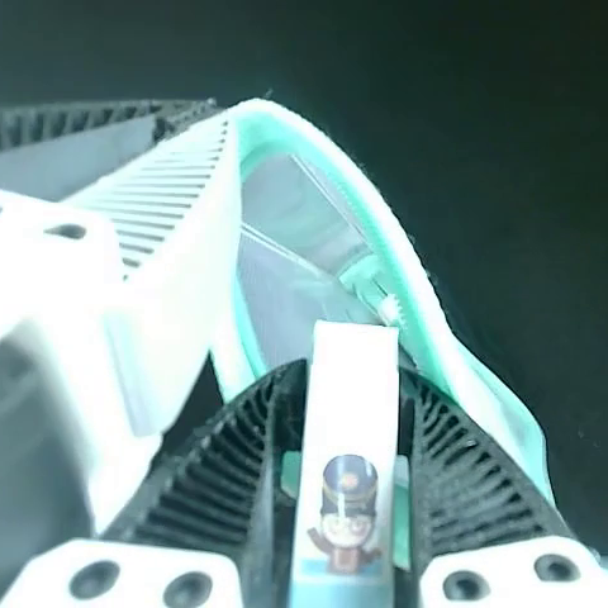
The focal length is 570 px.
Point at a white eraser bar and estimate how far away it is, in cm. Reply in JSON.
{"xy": [343, 537], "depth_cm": 10.5}
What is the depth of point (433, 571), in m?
0.075
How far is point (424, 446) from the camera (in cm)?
10.4
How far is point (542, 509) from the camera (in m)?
0.089
